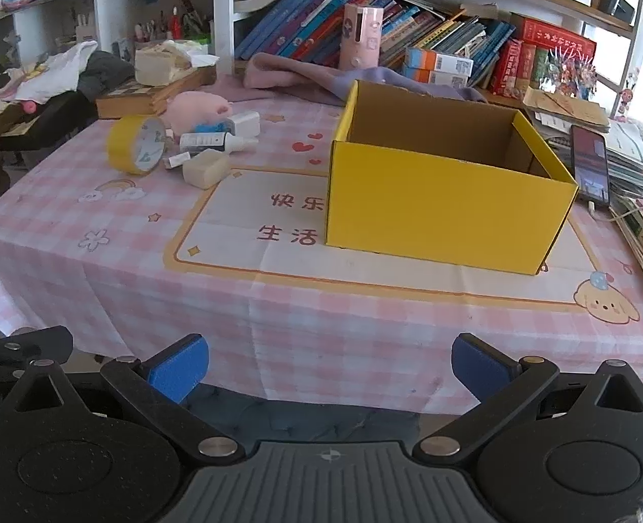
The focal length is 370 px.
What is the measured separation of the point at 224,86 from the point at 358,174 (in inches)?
19.48

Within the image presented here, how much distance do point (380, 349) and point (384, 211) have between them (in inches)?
5.11

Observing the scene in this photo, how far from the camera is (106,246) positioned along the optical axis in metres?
0.371

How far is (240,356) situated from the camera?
39.6cm

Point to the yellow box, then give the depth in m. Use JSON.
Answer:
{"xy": [442, 209], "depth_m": 0.336}

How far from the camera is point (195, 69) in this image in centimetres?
69.9

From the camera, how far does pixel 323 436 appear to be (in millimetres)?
885

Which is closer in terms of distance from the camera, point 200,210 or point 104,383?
point 104,383

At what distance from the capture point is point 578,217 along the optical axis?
471mm

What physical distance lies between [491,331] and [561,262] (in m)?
0.168

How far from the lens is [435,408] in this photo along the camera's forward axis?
0.428 m

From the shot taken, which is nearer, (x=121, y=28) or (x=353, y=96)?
(x=353, y=96)

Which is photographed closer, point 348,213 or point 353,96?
point 348,213

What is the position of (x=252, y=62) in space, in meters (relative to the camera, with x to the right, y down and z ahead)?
(-0.144, -0.407, 0.694)

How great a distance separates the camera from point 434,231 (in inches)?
14.02

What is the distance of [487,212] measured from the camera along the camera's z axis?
33.0cm

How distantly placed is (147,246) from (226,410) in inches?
26.84

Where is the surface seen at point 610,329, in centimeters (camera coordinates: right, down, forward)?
(31.2, 7.8, 31.9)
